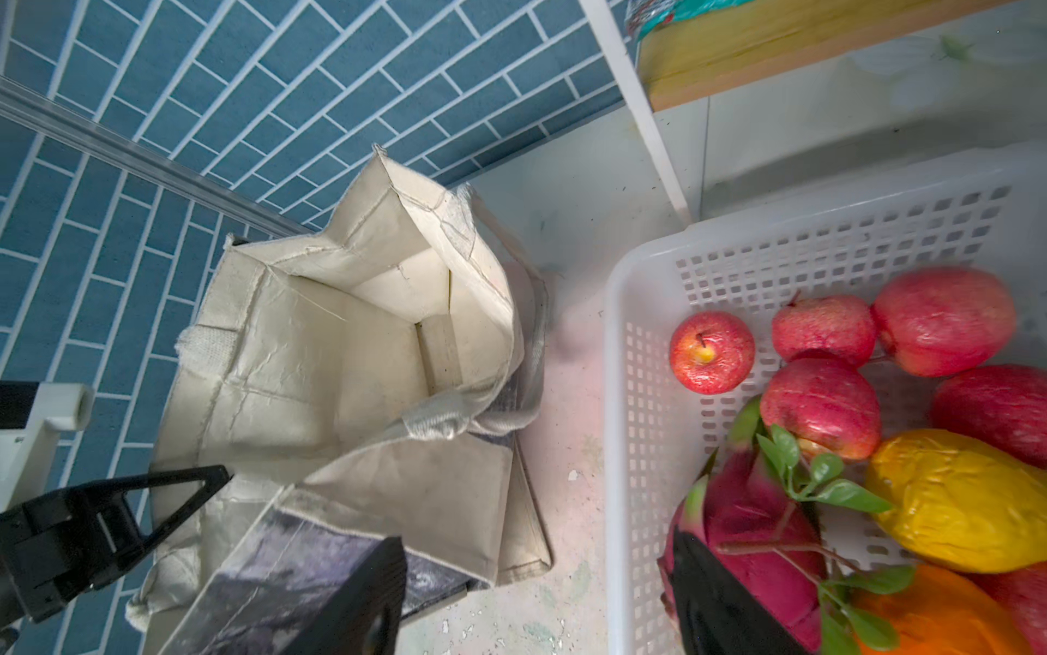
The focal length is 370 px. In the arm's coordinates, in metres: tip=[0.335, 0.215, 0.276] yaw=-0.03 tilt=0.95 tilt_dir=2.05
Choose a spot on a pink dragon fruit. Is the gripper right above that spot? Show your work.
Pink dragon fruit: at (732, 508)
Going straight down, the gripper lands at: (685, 505)
Gap right in the picture ≈ 0.026 m
Gap up in the picture ≈ -0.001 m
Picture right, in the arm's axes = (cos(yaw), sin(yaw)) = (cos(-0.03), sin(-0.03)) = (1.000, -0.030)
Picture up, in the arm's axes = (-sin(yaw), cos(yaw)) = (0.030, 1.000)
Move = gap right · picture right + gap up · picture up = 0.026 · (1.000, -0.030) + (-0.001) · (0.030, 1.000) = (0.026, -0.002) m
Target = tip + move = (0.335, 0.215) + (0.026, -0.002) = (0.361, 0.213) m
Distance to move = √(0.026² + (-0.002)²) = 0.026 m
Lined up (within 0.02 m)? 0.026 ≥ 0.02, so no
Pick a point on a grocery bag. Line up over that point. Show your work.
Grocery bag: at (354, 349)
Going straight down, the gripper lands at: (685, 505)
Gap right in the picture ≈ -0.317 m
Gap up in the picture ≈ 0.140 m
Picture right, in the arm's axes = (cos(yaw), sin(yaw)) = (cos(-0.03), sin(-0.03)) = (1.000, -0.030)
Picture up, in the arm's axes = (-sin(yaw), cos(yaw)) = (0.030, 1.000)
Move = gap right · picture right + gap up · picture up = -0.317 · (1.000, -0.030) + 0.140 · (0.030, 1.000) = (-0.313, 0.150) m
Target = tip + move = (0.335, 0.215) + (-0.313, 0.150) = (0.022, 0.365) m
Distance to move = √((-0.313)² + 0.150²) = 0.347 m
Lined up before the move (within 0.02 m)? 0.347 ≥ 0.02, so no
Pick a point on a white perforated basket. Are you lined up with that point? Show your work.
White perforated basket: at (957, 208)
Going straight down, the gripper lands at: (685, 505)
Gap right in the picture ≈ 0.159 m
Gap up in the picture ≈ 0.146 m
Picture right, in the arm's axes = (cos(yaw), sin(yaw)) = (cos(-0.03), sin(-0.03)) = (1.000, -0.030)
Picture up, in the arm's axes = (-sin(yaw), cos(yaw)) = (0.030, 1.000)
Move = gap right · picture right + gap up · picture up = 0.159 · (1.000, -0.030) + 0.146 · (0.030, 1.000) = (0.163, 0.141) m
Target = tip + move = (0.335, 0.215) + (0.163, 0.141) = (0.498, 0.356) m
Distance to move = √(0.163² + 0.141²) = 0.216 m
Lined up (within 0.02 m)? 0.216 ≥ 0.02, so no
